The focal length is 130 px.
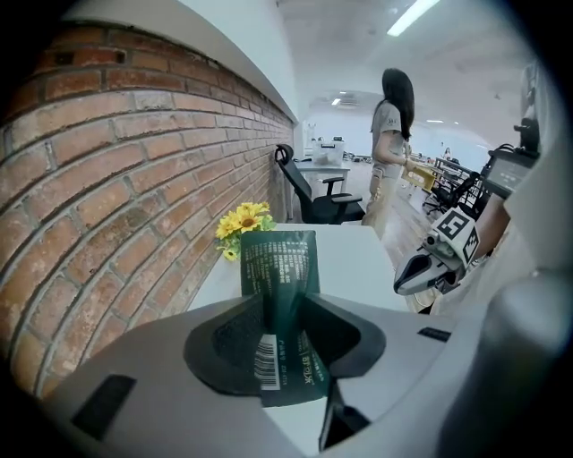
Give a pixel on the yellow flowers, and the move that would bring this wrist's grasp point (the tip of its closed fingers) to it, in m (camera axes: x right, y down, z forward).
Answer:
(241,222), offset (-0.127, -0.077, 0.253)

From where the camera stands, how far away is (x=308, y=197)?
1.12m

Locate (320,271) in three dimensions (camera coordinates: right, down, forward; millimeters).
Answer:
(106, 122, 388)

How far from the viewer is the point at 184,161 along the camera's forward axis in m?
0.29

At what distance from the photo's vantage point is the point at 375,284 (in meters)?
0.33

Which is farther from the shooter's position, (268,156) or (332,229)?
(268,156)

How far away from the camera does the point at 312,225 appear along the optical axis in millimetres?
573

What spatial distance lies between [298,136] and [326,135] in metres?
1.76

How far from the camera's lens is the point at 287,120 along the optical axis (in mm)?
1728

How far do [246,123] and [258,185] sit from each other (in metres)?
0.37

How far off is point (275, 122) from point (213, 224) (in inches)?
49.14

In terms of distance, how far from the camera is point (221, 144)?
43.7cm

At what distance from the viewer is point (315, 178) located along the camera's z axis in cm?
351.6

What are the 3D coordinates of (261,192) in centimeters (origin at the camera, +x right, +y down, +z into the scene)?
(-15.4, -25.9, 89.1)

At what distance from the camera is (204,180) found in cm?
37.8

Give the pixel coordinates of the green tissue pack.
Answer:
(279, 267)

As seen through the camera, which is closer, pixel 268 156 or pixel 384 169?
pixel 384 169

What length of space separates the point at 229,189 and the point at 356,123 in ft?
15.41

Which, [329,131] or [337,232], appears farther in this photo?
[329,131]
